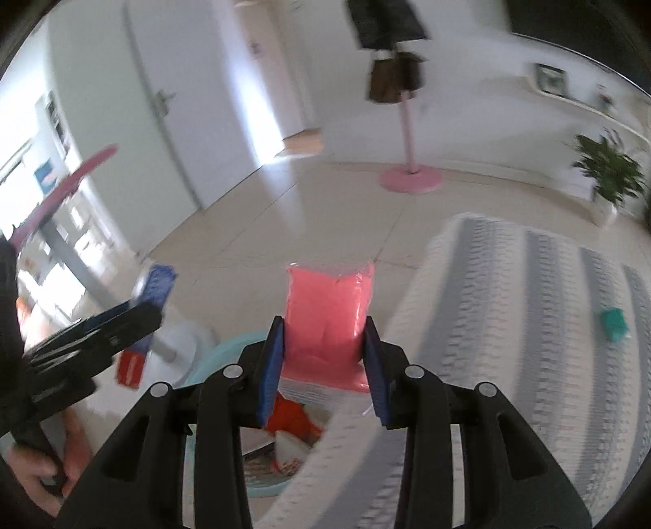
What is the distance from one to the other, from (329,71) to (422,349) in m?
1.690

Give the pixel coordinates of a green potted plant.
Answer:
(610, 171)

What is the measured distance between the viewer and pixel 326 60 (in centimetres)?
122.4

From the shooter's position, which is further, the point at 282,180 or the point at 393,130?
the point at 282,180

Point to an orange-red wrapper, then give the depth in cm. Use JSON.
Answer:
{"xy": [291, 421], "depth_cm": 38.1}

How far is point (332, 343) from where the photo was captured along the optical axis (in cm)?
10.9

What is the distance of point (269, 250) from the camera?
3.815 feet

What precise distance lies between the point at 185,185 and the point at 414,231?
1.652m

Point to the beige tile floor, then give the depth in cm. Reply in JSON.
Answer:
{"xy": [285, 228], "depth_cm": 127.1}

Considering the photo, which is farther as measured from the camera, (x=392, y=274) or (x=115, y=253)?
(x=115, y=253)

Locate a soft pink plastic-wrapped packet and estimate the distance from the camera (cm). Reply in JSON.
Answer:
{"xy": [328, 322], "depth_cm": 11.1}

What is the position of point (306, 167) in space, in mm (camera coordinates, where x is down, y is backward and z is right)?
(-763, -1879, -136)

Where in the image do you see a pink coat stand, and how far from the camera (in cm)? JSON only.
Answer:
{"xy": [409, 163], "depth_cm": 129.0}

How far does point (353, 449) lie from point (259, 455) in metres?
0.257

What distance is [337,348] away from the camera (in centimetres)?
10.8

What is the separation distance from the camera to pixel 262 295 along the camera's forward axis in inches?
37.65

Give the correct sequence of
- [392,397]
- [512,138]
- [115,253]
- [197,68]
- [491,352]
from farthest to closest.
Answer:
[115,253]
[197,68]
[512,138]
[491,352]
[392,397]

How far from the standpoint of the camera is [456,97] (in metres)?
1.032

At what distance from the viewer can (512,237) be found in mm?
326

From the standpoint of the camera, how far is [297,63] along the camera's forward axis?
2378 millimetres

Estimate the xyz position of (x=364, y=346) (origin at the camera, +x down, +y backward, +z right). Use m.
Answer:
(0.037, -0.107, 0.018)

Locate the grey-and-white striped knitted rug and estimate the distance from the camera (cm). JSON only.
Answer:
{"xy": [509, 326], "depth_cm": 23.5}

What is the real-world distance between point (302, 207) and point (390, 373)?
4.482 ft
